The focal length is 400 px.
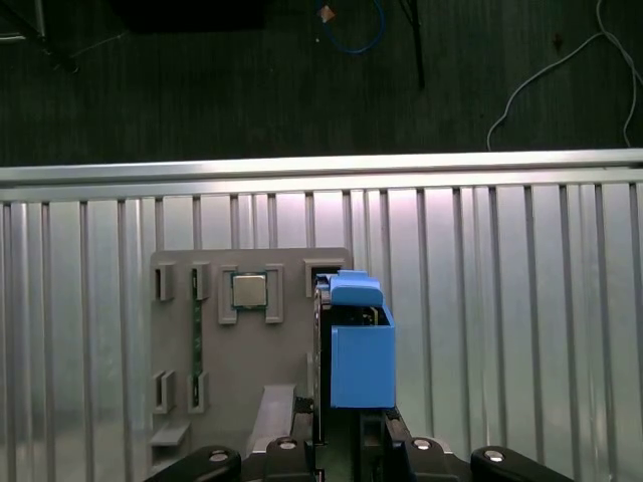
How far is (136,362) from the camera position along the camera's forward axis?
41.0 centimetres

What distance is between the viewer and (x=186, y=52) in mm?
1224

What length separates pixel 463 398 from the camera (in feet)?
1.382

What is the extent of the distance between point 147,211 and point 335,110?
93.4cm

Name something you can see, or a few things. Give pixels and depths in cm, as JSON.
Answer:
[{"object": "grey fixture tray", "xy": [251, 352], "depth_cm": 40.7}, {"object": "disk", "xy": [361, 340], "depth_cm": 12.3}, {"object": "small square silver chip", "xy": [249, 291], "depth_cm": 39.6}, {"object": "slatted metal bench", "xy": [522, 321], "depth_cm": 42.5}]

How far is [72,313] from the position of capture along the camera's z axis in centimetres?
40.8

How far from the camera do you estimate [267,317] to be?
0.400 metres

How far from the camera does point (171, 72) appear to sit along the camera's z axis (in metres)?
1.220

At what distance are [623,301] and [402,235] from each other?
0.254m

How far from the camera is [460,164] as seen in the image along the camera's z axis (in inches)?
16.77

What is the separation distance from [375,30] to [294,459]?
1.374 m

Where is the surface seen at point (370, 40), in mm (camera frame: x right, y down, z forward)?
(153, -647, 1247)

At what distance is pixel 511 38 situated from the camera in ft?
4.198

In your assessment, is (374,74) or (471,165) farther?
(374,74)

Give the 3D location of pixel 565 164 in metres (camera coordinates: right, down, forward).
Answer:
(0.268, -0.090, 0.434)

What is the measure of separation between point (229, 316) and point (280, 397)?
93 millimetres

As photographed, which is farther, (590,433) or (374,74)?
(374,74)

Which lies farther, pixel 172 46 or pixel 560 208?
pixel 172 46
